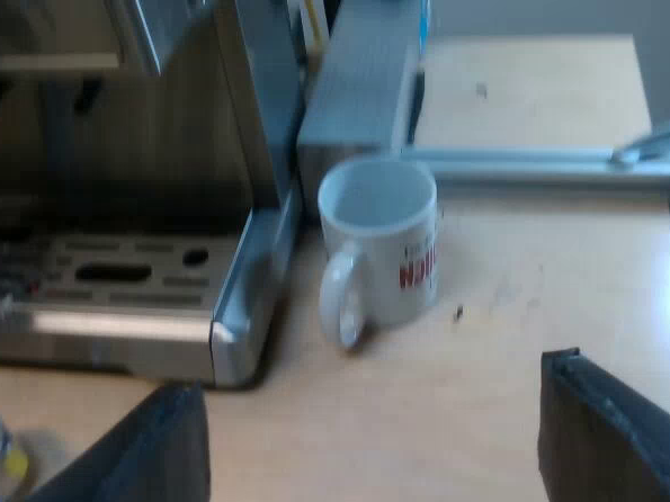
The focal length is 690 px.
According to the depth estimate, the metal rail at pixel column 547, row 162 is 58.2 cm from the camera.
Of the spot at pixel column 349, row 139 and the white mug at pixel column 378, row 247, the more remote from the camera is the spot at pixel column 349, row 139.
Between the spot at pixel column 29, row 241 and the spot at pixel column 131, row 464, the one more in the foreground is the spot at pixel column 131, row 464.
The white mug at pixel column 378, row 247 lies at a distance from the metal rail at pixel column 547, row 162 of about 21.4 cm.
